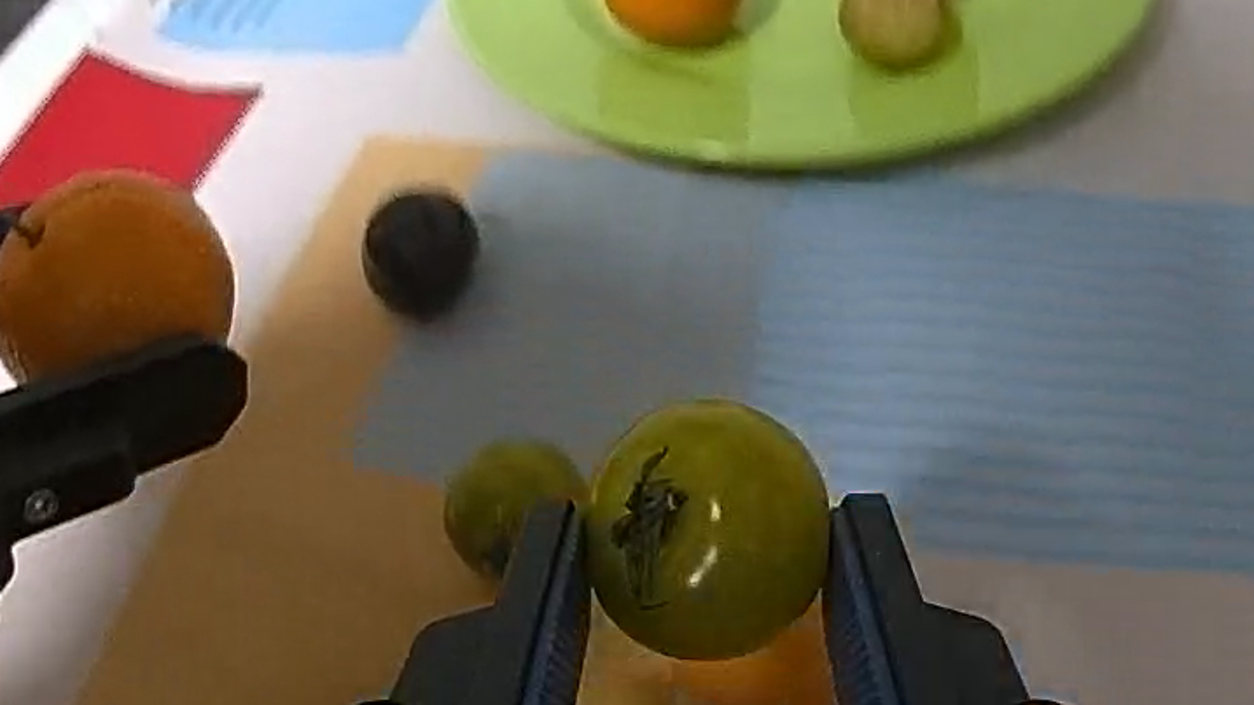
- Say right or left: which way should the orange near (111, 261) move to be centred horizontally in this photo?
- right
- With the pale round fruit near (887, 16) as the goal, is the required motion of the orange near (111, 261) to the left or to the right in the image?
- right
- To get to the yellow-green tomato near (703, 546), must the orange near (111, 261) move right or left in the picture?
- right
- With respect to the camera, is the pale round fruit near (887, 16) moved farther or closer when it's brought to the orange near (111, 261)?
- closer
- Is the yellow-green tomato near (703, 546) narrow enough to fit in a gripper that opens to 2 inches?
- yes
- Toward the yellow-green tomato near (703, 546): does the pale round fruit near (887, 16) go closer to the camera or farther from the camera?
- closer
- In the image, does the orange near (111, 261) appear up or down from the yellow-green tomato near (703, 546)?
- up
